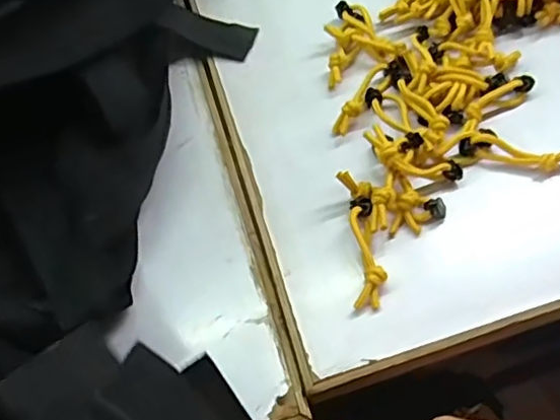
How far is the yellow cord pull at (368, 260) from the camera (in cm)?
30.2
